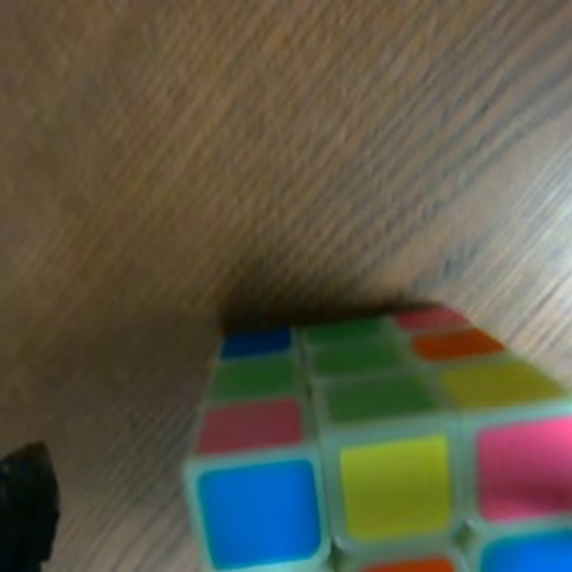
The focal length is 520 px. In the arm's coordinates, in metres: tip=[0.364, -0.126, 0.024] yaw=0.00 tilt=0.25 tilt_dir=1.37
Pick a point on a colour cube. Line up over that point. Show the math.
Colour cube: at (391, 447)
Going straight down, the gripper lands at: (302, 473)
Error right in the picture ≈ 0.011 m
Error up in the picture ≈ 0.017 m
Picture right, in the arm's axes = (cos(yaw), sin(yaw)) = (cos(0.00), sin(0.00)) = (1.000, 0.000)
Picture up, in the arm's axes = (-sin(yaw), cos(yaw)) = (0.000, 1.000)
Move = error right × picture right + error up × picture up = 0.011 × (1.000, 0.000) + 0.017 × (0.000, 1.000) = (0.011, 0.017) m
Goal = tip + move = (0.364, -0.126) + (0.011, 0.017) = (0.375, -0.109) m
Length of the move = √(0.011² + 0.017²) = 0.02025 m
Lined up already (within 0.02 m)? 0.02025 ≥ 0.02, so no
